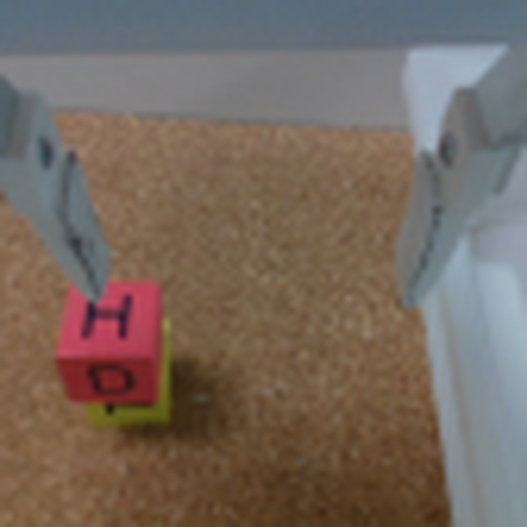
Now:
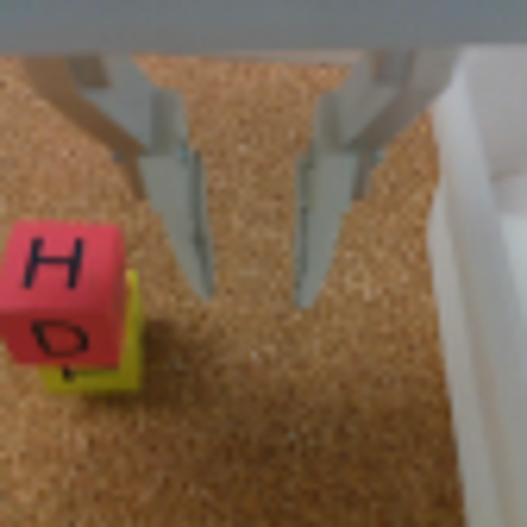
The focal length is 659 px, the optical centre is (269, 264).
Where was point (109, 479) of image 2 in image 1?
[147, 500]
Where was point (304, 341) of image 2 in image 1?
[311, 377]
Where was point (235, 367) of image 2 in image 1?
[252, 400]
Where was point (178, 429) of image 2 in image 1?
[205, 456]
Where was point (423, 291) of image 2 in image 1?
[415, 332]
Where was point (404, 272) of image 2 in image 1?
[398, 314]
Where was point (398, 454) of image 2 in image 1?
[395, 476]
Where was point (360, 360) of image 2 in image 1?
[361, 393]
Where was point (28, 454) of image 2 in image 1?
[76, 480]
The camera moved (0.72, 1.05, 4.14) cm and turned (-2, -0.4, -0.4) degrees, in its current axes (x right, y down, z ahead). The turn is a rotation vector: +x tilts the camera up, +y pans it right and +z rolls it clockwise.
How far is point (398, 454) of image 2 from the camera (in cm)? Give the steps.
Same point in image 1: (395, 476)
Lens distortion: small
Corrected for the turn = (395, 476) rotated by (2, 0.4, 0.4) degrees = (397, 452)
Shift in y = 452 - 454 = -2 px, too small to triangulate
Depth by eye ≈ 24.6 cm
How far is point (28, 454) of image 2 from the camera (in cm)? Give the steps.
Same point in image 1: (76, 480)
Lens distortion: small
Corrected for the turn = (76, 480) rotated by (2, 0.4, 0.4) degrees = (82, 453)
Shift in x = 82 - 28 = 54 px
Pixels from centre = 82 - 269 = -187 px
Depth = (focal length · move right - pixels from centre · move ahead) / shift = (659 · 0.72 - (-187) · 4.14) / 54 = (474.48 - (-774.18)) / 54 = 1248.66 / 54 = 23.1 cm
